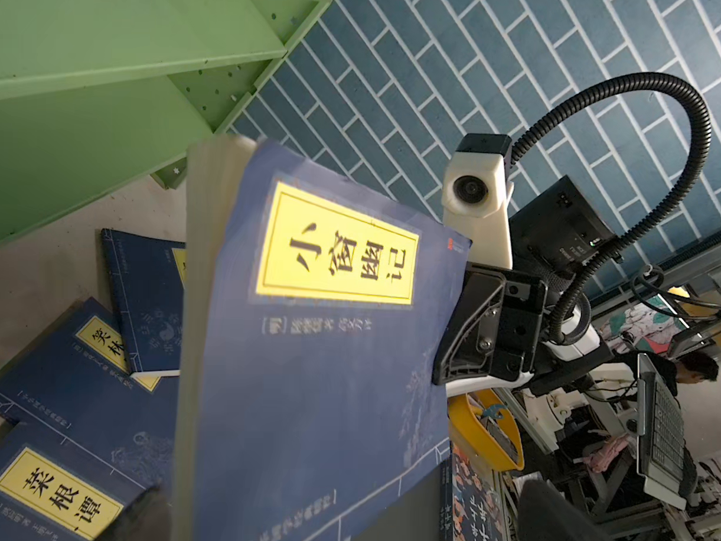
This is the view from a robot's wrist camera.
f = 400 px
[INFO] pixel column 430, row 321 distance to camera: 19.8 cm
[INFO] pixel column 690, row 256 range from camera: 70.7 cm
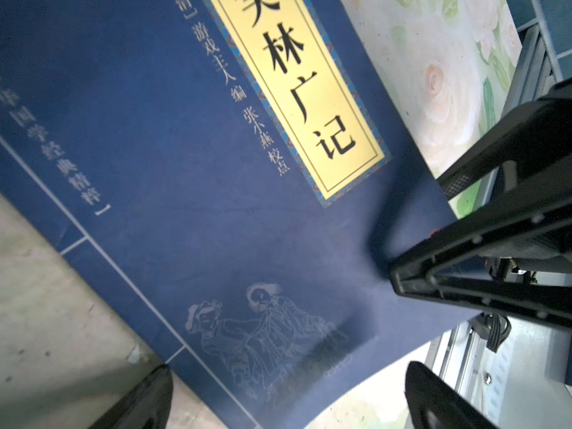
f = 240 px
[INFO] pixel column 383, row 172 distance to camera: 10.6 cm
[INFO] pixel column 132, row 301 range from camera: 8.7 cm
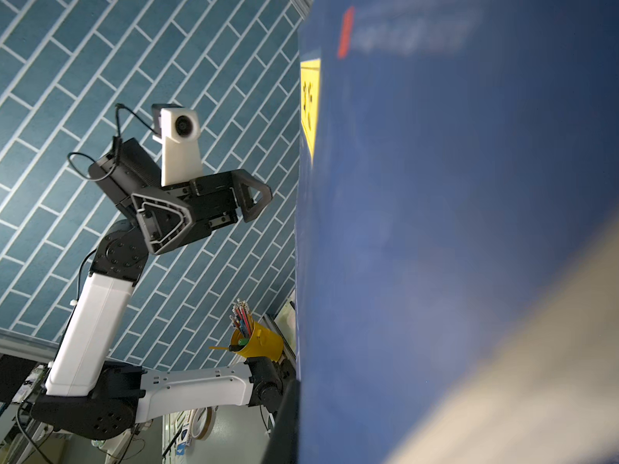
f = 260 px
[INFO] pixel column 76, row 260 distance to camera: 61.4 cm
[INFO] pixel column 29, row 79 range from camera: 51.9 cm
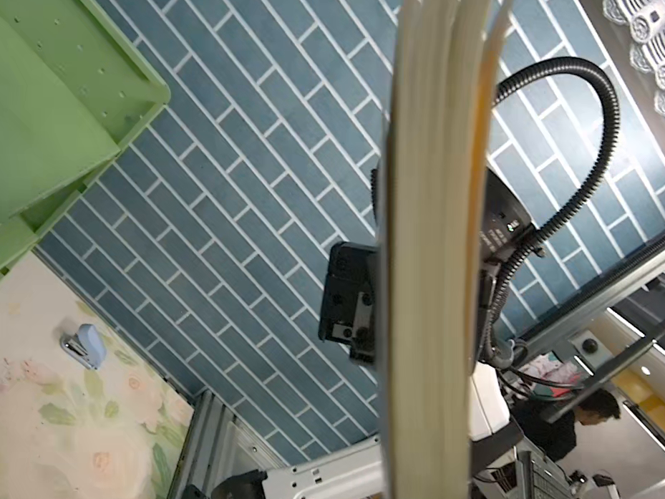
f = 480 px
[INFO] pixel column 38, row 413 distance to camera: 55.3 cm
[INFO] pixel column 93, row 303 range from camera: 82.2 cm
